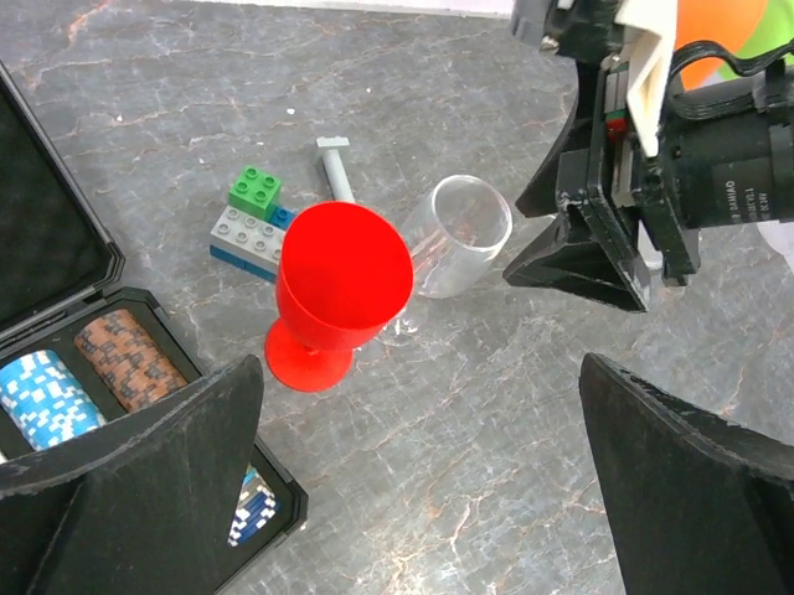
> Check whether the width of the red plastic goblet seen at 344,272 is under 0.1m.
yes
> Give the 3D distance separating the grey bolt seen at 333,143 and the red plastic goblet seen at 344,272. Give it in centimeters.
19.4
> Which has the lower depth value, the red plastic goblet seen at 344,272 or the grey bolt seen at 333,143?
red plastic goblet
